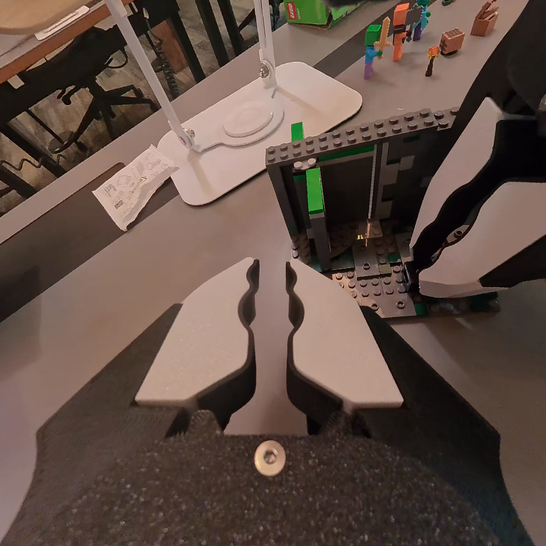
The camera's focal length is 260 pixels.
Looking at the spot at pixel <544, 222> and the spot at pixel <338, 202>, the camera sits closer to the spot at pixel <544, 222>.
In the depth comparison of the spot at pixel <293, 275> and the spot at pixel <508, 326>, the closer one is the spot at pixel <293, 275>.
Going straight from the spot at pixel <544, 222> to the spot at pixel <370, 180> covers ten centimetres.
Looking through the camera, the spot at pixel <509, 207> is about nine centimetres away.
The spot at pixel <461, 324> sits sixteen centimetres from the camera.
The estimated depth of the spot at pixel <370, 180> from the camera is seventeen centimetres.
